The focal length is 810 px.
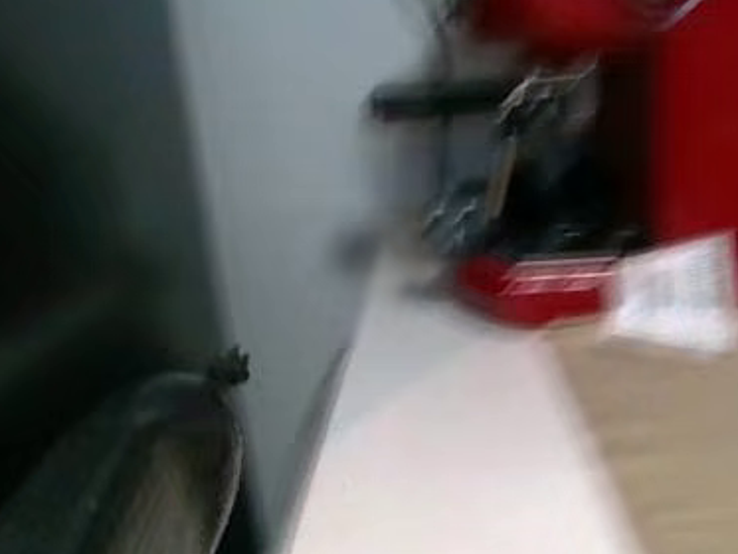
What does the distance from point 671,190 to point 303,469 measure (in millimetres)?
293

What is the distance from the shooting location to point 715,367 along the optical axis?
43.3 centimetres

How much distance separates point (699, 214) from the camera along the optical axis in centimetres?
49.8

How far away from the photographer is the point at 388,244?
78.3 centimetres

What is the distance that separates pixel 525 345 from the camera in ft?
1.627

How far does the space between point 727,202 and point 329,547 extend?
1.124 feet

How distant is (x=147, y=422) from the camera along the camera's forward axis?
7.9cm

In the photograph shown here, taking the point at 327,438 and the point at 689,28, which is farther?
the point at 689,28

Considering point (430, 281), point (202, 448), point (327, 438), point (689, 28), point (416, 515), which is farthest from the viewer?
point (430, 281)

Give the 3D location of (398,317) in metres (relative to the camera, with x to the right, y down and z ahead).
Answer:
(0.022, 0.030, 0.579)

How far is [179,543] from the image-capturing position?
8.1 centimetres

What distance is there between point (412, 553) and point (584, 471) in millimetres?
91

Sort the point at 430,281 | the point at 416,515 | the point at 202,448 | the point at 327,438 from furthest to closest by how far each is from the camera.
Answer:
the point at 430,281
the point at 327,438
the point at 416,515
the point at 202,448

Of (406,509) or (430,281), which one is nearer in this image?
(406,509)

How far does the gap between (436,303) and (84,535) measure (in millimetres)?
544

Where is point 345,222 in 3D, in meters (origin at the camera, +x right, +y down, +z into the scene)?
(-0.021, -0.052, 0.785)

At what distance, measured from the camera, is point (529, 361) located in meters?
0.470

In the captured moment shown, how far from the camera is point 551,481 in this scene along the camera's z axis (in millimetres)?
333

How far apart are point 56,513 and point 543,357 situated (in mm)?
430

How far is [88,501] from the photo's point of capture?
67 millimetres

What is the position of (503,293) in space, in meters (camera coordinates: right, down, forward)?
(0.089, 0.011, 0.523)

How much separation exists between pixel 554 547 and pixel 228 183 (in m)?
0.568

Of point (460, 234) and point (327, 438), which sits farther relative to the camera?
point (460, 234)
